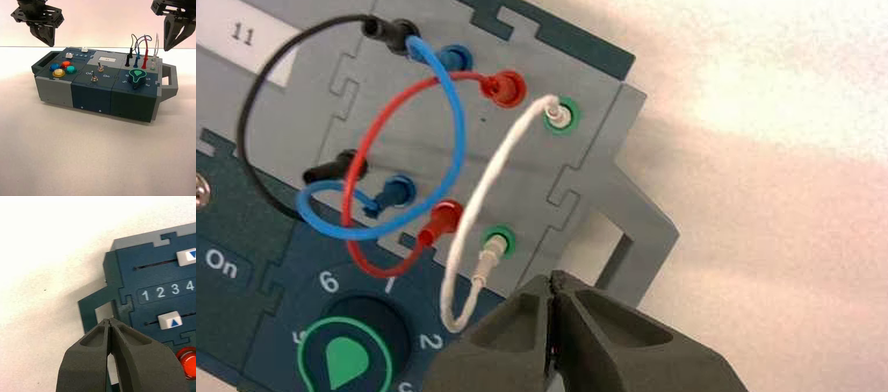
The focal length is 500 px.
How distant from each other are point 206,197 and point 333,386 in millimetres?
99

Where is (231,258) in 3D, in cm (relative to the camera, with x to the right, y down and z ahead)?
(-13.9, 2.8, 21.4)

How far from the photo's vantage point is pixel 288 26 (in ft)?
0.624

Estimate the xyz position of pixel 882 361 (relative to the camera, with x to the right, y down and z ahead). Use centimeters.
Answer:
(18.7, 9.1, 27.6)

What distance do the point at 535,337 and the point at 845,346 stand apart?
0.839 feet

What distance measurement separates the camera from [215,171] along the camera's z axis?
0.677 ft

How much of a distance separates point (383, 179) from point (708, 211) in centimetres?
17.1

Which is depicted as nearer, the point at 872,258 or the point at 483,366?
the point at 483,366

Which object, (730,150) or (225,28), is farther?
(730,150)

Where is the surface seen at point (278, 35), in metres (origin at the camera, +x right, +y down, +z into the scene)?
(-0.104, -0.064, 0.191)

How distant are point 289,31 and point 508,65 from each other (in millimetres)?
89

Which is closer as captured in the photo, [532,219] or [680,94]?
[532,219]

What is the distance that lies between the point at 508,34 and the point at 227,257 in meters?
0.159

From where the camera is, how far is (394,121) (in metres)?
0.192

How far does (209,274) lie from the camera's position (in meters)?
0.217

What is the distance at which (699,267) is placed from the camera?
0.909 feet

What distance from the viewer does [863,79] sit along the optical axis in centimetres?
24.9

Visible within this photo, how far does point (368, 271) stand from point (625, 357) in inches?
5.90

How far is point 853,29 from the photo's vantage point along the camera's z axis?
0.245 meters

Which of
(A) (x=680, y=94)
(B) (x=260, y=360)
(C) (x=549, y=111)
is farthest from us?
(A) (x=680, y=94)

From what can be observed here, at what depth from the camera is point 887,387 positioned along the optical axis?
28.0cm

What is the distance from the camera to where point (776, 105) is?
0.255 m

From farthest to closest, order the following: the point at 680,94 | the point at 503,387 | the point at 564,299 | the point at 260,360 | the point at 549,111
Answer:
the point at 680,94, the point at 260,360, the point at 549,111, the point at 564,299, the point at 503,387
